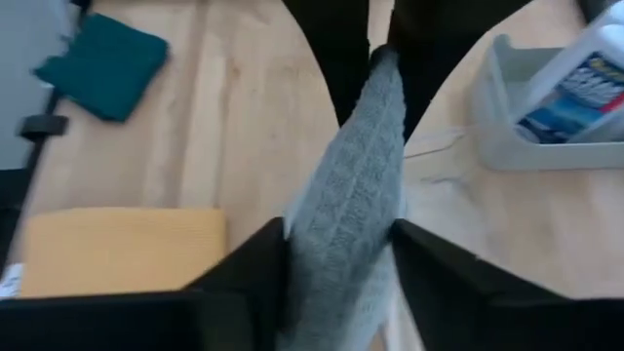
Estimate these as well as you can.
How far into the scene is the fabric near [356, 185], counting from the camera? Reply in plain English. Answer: The estimated depth of the fabric near [356, 185] from the camera is 3.6 inches.
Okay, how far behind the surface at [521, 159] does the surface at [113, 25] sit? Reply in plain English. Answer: The surface at [113, 25] sits deeper in the scene than the surface at [521, 159], by 3.9 inches.
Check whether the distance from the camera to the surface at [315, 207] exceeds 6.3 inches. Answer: No
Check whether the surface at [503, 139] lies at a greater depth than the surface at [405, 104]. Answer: Yes
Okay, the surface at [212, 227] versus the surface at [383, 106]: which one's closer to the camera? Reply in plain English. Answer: Of the surface at [212, 227] and the surface at [383, 106], the shallower in depth is the surface at [383, 106].
